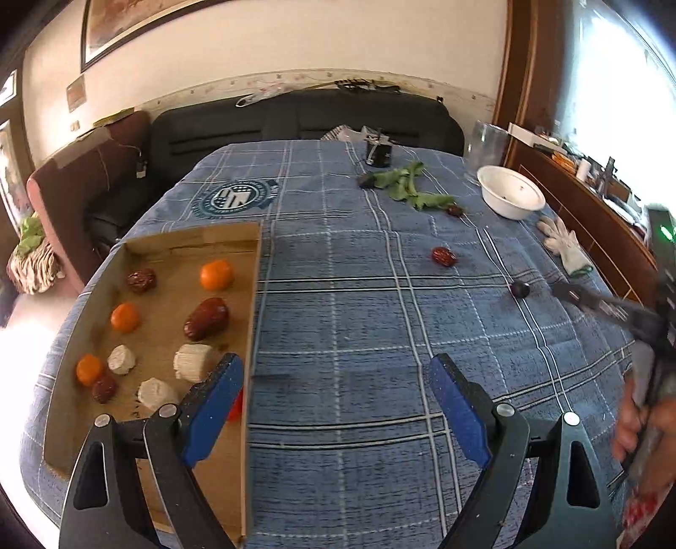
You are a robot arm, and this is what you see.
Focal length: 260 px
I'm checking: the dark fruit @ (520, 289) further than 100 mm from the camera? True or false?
True.
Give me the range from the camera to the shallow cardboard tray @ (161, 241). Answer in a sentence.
Seen from the camera, the shallow cardboard tray @ (161, 241) lies at a depth of 27.4 cm.
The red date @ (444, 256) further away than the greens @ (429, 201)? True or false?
False.
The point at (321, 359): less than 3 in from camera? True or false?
False.
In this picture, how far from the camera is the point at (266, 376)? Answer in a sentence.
The distance from the camera to the point at (266, 376) is 20.0 cm.
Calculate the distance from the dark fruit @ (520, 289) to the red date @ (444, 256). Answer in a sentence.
The distance from the dark fruit @ (520, 289) to the red date @ (444, 256) is 10.9 cm.
